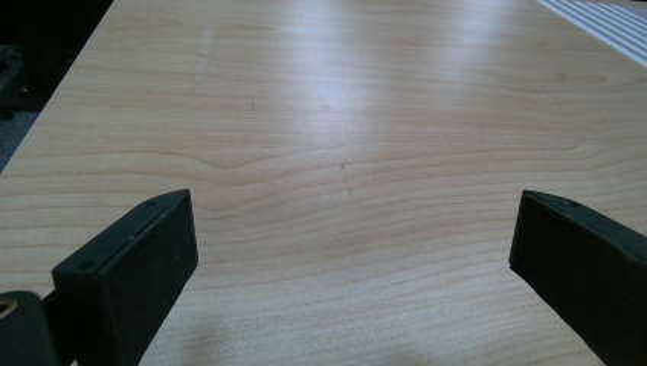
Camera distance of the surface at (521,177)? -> 18.6 cm
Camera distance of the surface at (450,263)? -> 14.1 cm
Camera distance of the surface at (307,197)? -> 15.5 cm
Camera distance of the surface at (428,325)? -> 12.1 cm
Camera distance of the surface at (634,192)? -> 19.1 cm
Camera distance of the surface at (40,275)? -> 11.5 cm
